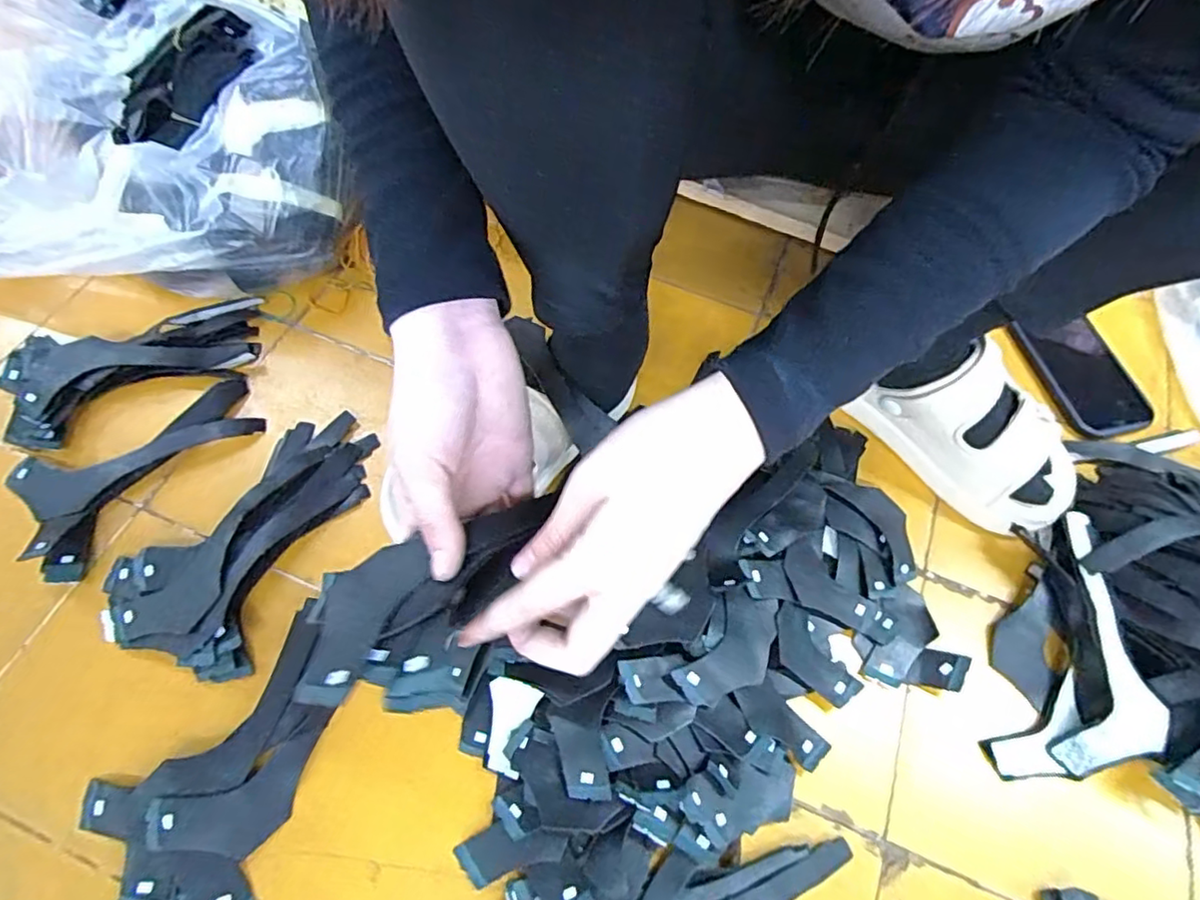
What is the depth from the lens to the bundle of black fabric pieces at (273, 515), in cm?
47.7
